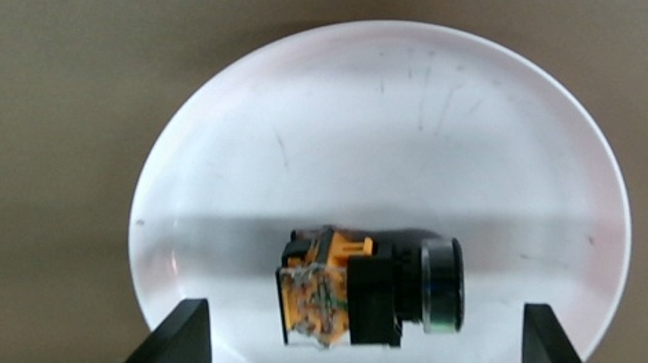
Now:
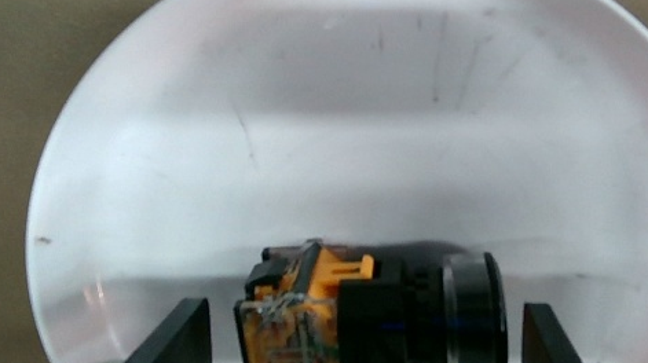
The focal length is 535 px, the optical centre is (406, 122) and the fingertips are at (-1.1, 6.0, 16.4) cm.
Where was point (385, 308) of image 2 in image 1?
[380, 276]
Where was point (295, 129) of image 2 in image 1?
[317, 146]
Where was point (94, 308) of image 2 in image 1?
[169, 271]
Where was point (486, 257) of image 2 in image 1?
[453, 242]
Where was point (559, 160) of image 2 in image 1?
[508, 171]
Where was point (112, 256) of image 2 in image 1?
[182, 232]
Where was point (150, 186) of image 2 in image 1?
[211, 183]
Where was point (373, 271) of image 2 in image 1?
[372, 250]
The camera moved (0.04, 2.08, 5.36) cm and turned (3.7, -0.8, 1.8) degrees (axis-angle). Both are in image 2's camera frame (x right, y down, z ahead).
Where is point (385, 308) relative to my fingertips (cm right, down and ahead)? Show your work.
Match in image 1: (380, 276)
Lens distortion: small
With the camera's turn undone = (380, 276) rotated by (-3.7, 0.8, -1.8) degrees = (393, 315)
Parallax in x = 393 − 385 = 8 px, too small to triangulate
Depth ≈ 13.3 cm
Right of the camera = (x − centre x) × depth / focal length = (385 − 406) × 13.3 / 535 = -0.5 cm
Down from the camera = (y − centre y) × depth / focal length = (308 − 122) × 13.3 / 535 = 4.6 cm
From the fingertips = (right, down, depth) − fingertips = (-0.5, 4.6, 13.3) − (-1.1, 6.0, 16.4) = (0.6, -1.4, -3.1) cm
Would closing now pinch that exact spot? maybe
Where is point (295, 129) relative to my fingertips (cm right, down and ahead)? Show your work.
Match in image 1: (317, 146)
Lens distortion: small
With the camera's turn undone = (317, 146) rotated by (-3.7, 0.8, -1.8) degrees = (326, 183)
Parallax in y = 183 − 129 = 54 px
Pixels from centre = 183 − 122 = 61 px
Depth = (focal length × move down − pixels from centre × move ahead) / parallax = (535 × 2.08 − 61 × 5.36) / 54 = (1112.8 − 326.96) / 54 = 785.84 / 54 = 14.6 cm
Right of the camera = (x − centre x) × depth / focal length = (295 − 406) × 14.6 / 535 = -3.0 cm
Down from the camera = (y − centre y) × depth / focal length = (129 − 122) × 14.6 / 535 = 0.2 cm
From the fingertips = (right, down, depth) − fingertips = (-3.0, 0.2, 14.6) − (-1.1, 6.0, 16.4) = (-1.9, -5.8, -1.8) cm
Would closing now pinch that exact spot? no
